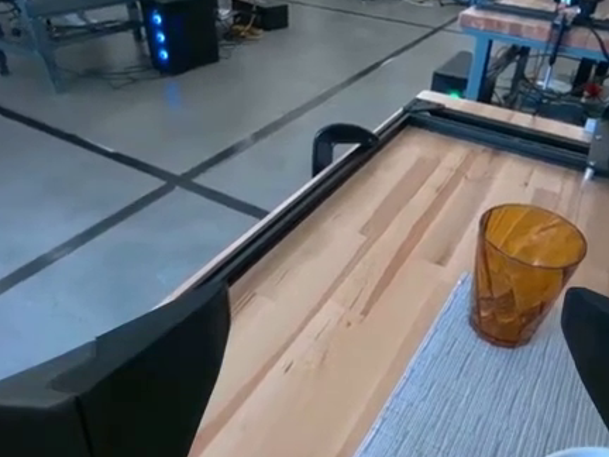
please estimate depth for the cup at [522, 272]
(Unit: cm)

about 35.6 cm

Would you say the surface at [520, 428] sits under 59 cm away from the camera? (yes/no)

yes

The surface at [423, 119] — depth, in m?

about 0.815 m

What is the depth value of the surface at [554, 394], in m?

about 0.381 m

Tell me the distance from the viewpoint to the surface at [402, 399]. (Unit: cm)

about 38.6 cm

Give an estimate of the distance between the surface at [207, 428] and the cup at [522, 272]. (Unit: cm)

about 28.6 cm

